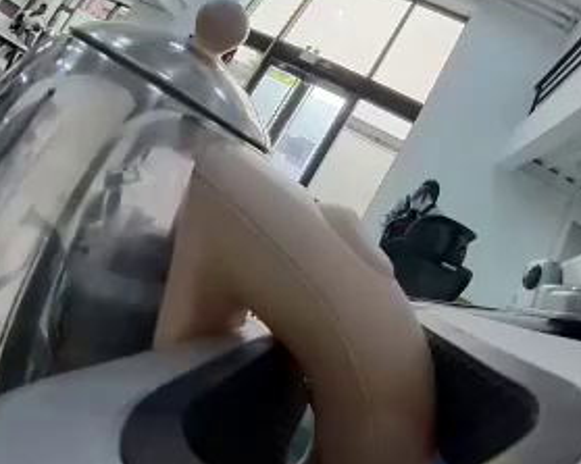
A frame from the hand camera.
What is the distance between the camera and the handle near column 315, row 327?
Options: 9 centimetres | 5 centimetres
9 centimetres

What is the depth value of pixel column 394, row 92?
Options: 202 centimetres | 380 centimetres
380 centimetres

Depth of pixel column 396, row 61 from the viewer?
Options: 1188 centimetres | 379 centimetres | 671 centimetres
379 centimetres

